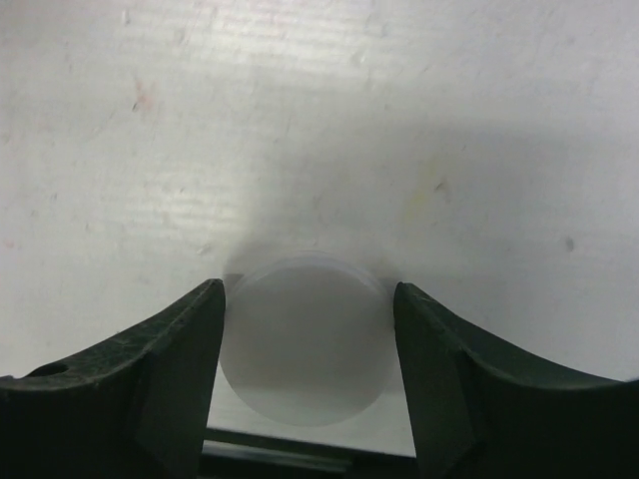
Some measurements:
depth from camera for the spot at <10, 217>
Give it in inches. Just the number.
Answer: 6.1
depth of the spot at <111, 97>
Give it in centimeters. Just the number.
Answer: 14.0
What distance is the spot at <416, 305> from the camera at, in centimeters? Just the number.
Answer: 11.7
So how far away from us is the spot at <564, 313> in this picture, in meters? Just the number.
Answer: 0.145
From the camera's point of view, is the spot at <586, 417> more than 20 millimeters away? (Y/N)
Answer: Y
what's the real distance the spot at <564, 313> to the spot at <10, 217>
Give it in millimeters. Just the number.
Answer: 197
